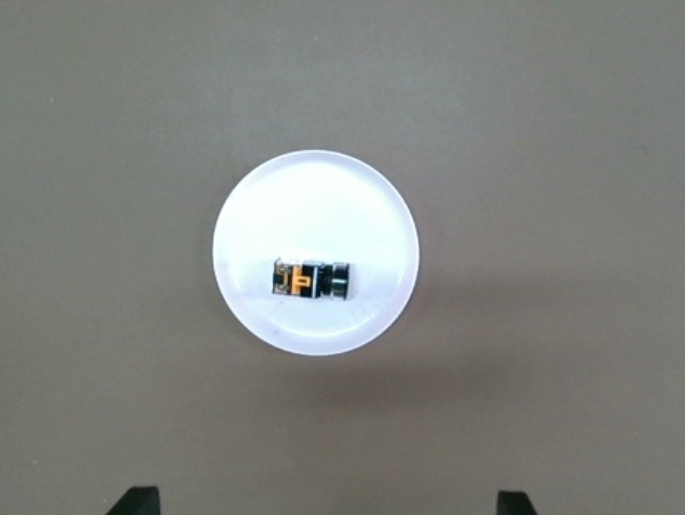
Operator: Guess how far the point at (x=558, y=324) is from the lens. Answer in inches. Number only.
Robot: 20.9
Operator: Guess how far the point at (x=445, y=330) is from the lens. Answer in inches. Number only.
Robot: 21.1
Operator: Guess how far the point at (x=653, y=310) is from the lens. Answer in inches. Number only.
Robot: 20.6
Operator: Guess how far the point at (x=85, y=343) is from the lens. Answer in inches. Number only.
Robot: 21.8
Operator: Guess how far the point at (x=581, y=428) is from the lens. Answer in inches. Number only.
Robot: 21.1
Operator: Guess how far the point at (x=647, y=49) is from the lens. Answer in inches. Number only.
Robot: 19.8
Operator: What is the depth value of the point at (x=153, y=153)? Answer in inches. Number only.
Robot: 21.0
